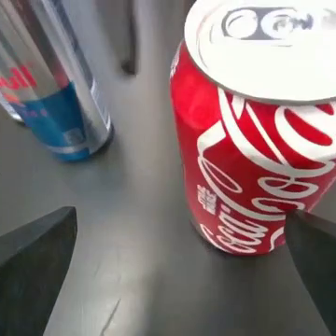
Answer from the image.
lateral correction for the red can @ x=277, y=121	Right 2.0 centimetres
